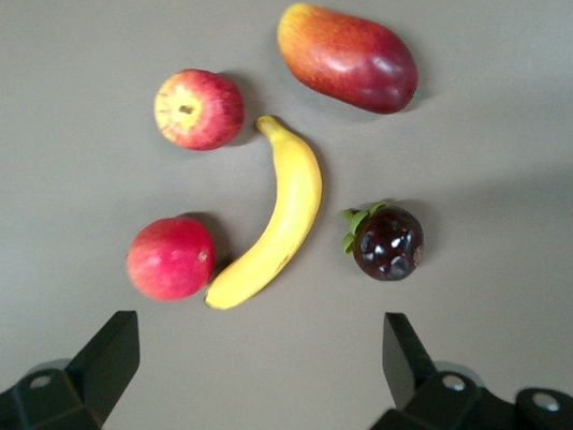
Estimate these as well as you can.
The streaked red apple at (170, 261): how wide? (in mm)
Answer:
approximately 77 millimetres
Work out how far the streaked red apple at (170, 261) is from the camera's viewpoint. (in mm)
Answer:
approximately 363 millimetres
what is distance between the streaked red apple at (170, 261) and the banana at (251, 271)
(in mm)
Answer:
approximately 72 millimetres
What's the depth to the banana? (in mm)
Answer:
approximately 372 millimetres
